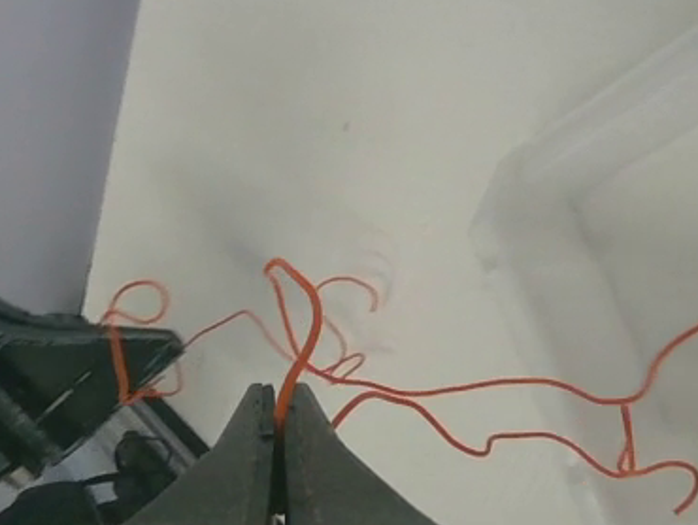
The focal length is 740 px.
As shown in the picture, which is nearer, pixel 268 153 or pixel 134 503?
pixel 268 153

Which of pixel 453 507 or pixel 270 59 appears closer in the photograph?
pixel 453 507

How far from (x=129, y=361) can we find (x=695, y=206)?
0.27 meters

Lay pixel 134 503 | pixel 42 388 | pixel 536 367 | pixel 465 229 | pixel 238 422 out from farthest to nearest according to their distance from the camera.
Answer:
pixel 134 503
pixel 465 229
pixel 42 388
pixel 536 367
pixel 238 422

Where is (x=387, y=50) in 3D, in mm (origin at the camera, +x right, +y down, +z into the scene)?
(22, -125, 449)

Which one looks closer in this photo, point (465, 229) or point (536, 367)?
point (536, 367)

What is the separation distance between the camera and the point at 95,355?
1.155ft

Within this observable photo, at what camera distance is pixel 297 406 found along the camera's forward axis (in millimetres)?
125

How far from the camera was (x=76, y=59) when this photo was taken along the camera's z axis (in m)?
0.70

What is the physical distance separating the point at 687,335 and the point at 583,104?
0.11 meters

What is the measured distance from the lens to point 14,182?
708mm

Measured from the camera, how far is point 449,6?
0.42 m

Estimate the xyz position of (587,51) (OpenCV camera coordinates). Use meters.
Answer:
(0.112, -0.099, 0.363)

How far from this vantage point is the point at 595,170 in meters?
0.34

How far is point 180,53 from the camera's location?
0.61 metres

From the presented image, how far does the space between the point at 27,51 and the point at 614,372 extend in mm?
590

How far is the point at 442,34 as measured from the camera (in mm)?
422

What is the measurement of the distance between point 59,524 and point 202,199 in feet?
0.87

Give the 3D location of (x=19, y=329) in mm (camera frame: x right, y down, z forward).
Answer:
(-161, 33, 346)

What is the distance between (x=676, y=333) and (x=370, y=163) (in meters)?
0.20

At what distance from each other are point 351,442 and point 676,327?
0.21 metres

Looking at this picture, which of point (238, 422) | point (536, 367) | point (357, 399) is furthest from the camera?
point (357, 399)

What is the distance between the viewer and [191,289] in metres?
0.59
